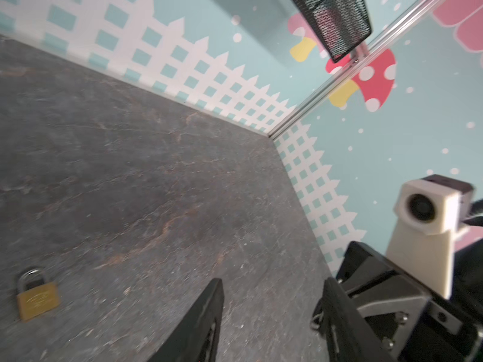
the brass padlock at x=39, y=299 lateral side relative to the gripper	left
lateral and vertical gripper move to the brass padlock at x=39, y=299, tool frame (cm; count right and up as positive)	[-22.6, -10.4]
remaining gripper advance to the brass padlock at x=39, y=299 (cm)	6.8
